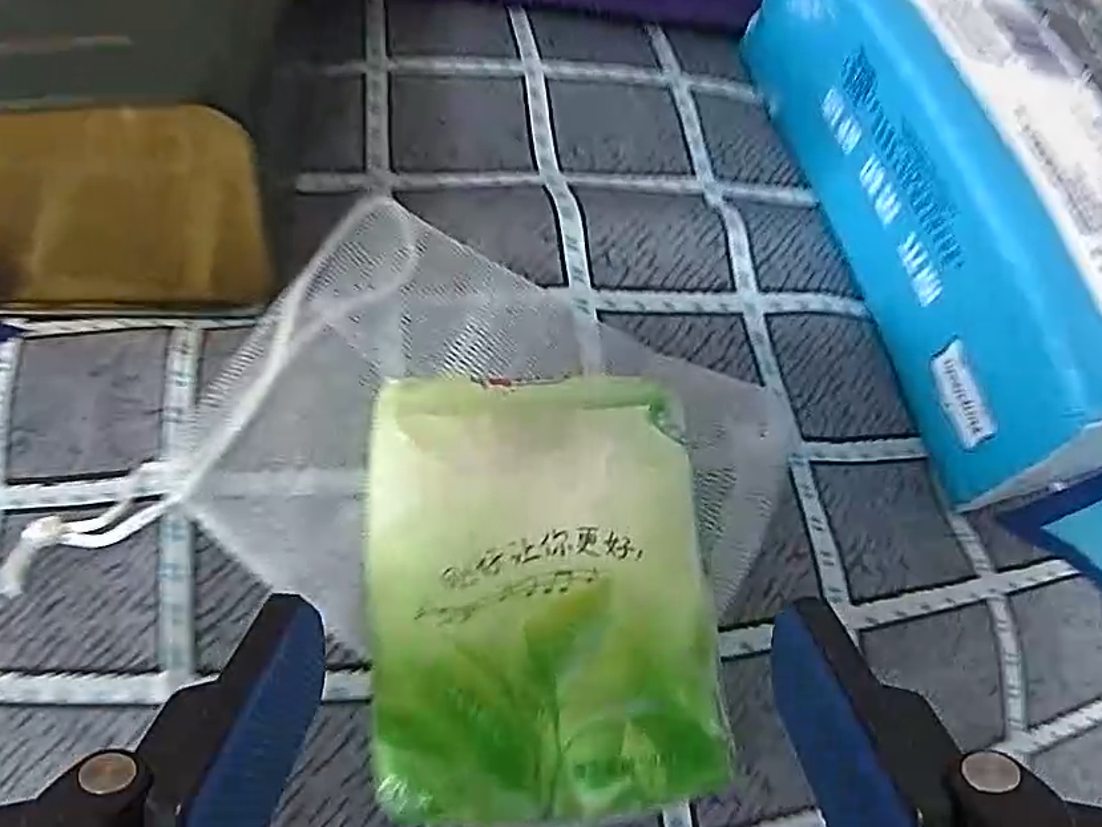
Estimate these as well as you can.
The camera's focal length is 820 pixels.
To pick up the green snack packet at pixel (543, 613), how wide is it across?
Something like 5.5 cm.
The green snack packet at pixel (543, 613) is how far from the camera?
About 12.3 cm.
